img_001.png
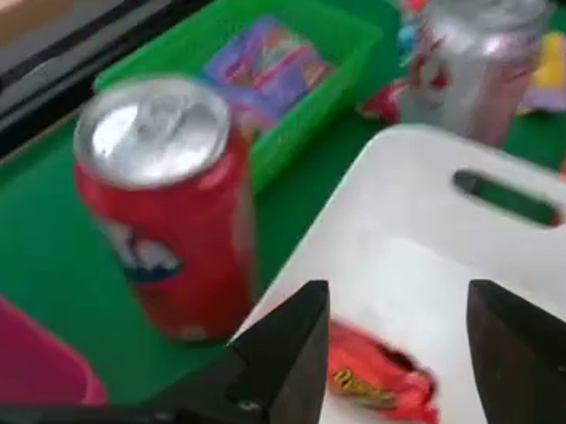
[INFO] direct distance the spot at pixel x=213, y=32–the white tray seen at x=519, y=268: 255 mm
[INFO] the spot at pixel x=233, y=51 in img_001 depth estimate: 366 mm
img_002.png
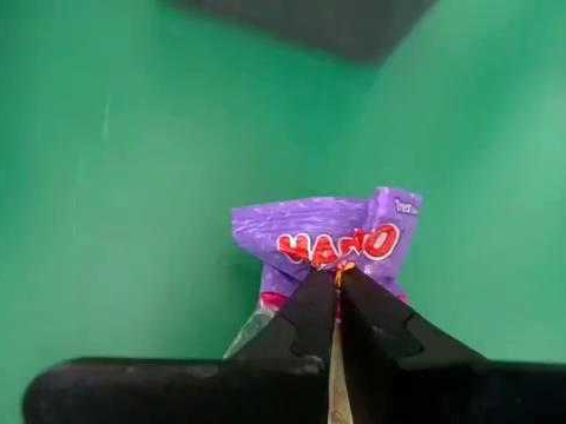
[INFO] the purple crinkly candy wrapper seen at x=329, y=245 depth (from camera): 107 mm
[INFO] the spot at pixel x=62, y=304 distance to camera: 121 mm
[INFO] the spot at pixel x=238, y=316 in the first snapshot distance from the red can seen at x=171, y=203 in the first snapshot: 99 mm
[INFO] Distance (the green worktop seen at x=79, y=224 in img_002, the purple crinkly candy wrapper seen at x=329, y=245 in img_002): 87 mm
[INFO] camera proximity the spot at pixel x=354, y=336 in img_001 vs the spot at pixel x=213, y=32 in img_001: the spot at pixel x=354, y=336 in img_001
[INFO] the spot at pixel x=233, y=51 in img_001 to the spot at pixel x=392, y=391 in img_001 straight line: 252 mm
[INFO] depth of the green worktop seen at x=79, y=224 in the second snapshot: 131 mm
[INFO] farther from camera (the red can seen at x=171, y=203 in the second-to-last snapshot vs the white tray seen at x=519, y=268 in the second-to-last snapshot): the white tray
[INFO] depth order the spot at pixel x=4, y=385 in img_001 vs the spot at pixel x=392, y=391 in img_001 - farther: the spot at pixel x=4, y=385 in img_001
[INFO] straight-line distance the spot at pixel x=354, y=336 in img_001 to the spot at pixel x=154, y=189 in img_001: 118 mm
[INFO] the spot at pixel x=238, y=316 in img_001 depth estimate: 261 mm
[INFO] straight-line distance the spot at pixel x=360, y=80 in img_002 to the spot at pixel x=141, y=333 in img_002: 144 mm
